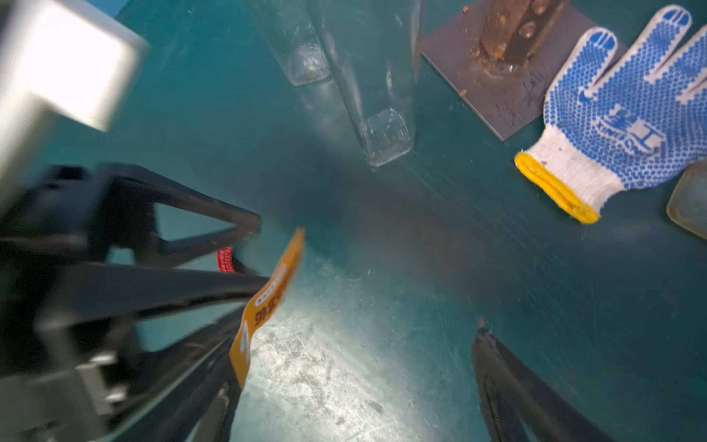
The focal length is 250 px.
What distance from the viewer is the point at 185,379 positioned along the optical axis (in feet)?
0.232

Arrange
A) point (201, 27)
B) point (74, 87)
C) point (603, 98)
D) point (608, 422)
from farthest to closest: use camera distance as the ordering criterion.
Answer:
1. point (201, 27)
2. point (603, 98)
3. point (608, 422)
4. point (74, 87)

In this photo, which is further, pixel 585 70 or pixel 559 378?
pixel 585 70

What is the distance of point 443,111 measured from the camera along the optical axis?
264 mm

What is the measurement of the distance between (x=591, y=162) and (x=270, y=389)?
34.3cm

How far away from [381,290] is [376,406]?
88mm

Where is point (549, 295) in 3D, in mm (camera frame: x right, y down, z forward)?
(162, 70, 206)

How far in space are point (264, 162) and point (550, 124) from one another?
29.3cm

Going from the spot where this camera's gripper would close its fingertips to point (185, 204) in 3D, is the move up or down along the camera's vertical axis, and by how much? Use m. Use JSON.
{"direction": "up", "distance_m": 0.052}

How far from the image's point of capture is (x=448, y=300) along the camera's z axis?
0.717 feet

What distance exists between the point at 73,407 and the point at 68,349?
2.4cm

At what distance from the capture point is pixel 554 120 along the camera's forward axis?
0.228m

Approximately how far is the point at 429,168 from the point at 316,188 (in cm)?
12.0

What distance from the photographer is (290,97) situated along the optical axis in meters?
0.308

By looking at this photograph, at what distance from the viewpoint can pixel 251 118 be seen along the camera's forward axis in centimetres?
31.0

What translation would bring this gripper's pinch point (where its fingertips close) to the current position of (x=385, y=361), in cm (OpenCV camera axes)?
(2.7, 7.6, 12.0)

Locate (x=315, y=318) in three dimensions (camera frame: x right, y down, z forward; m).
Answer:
(-0.036, 0.099, 0.236)

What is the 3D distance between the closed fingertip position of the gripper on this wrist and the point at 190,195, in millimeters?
130

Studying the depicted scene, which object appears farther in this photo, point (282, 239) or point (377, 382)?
point (282, 239)

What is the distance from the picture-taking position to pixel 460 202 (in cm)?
23.8

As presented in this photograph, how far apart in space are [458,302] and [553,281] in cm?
7.9

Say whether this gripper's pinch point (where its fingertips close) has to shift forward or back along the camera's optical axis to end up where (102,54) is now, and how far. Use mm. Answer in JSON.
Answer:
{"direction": "back", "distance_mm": 21}

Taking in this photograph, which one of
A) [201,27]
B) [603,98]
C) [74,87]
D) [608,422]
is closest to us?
[74,87]

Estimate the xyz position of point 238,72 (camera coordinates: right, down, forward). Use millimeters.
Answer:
(-156, -169, 335)

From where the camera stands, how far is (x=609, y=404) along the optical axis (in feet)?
0.597

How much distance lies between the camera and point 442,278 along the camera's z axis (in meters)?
0.224
